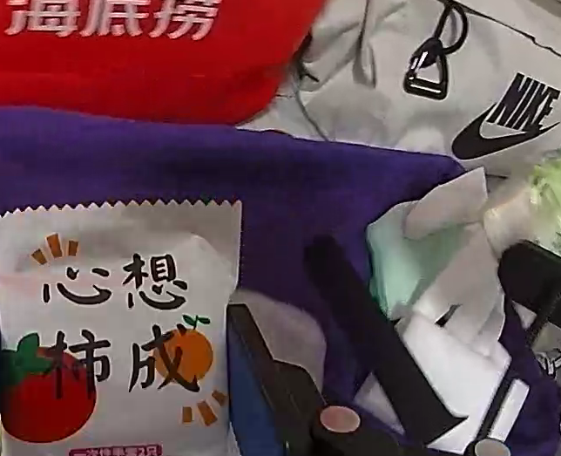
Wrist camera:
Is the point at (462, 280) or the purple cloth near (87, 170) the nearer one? the purple cloth near (87, 170)
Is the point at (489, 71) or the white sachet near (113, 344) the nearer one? the white sachet near (113, 344)
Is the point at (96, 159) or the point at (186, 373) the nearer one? the point at (186, 373)
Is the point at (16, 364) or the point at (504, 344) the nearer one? the point at (16, 364)
